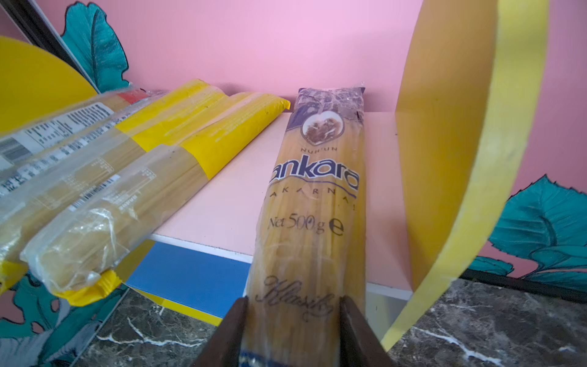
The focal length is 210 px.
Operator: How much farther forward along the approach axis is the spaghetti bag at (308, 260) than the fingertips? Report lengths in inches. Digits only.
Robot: 0.2
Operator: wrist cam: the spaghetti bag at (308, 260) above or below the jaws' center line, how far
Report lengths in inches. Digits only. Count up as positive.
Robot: 0.8
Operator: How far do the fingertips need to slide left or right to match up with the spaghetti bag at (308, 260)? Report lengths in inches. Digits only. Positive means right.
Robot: 0.3
